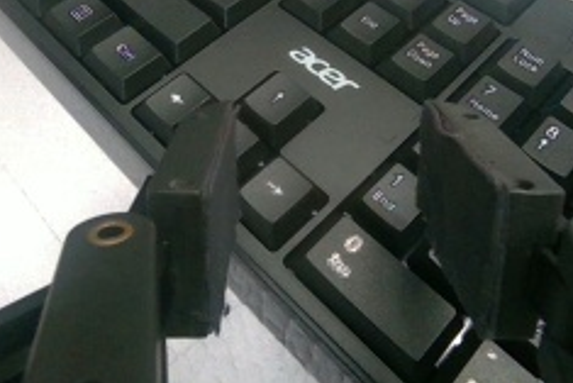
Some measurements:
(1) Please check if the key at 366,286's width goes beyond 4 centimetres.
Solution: no
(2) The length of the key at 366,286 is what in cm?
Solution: 3.2 centimetres
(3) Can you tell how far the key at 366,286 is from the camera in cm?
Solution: 11.3 centimetres
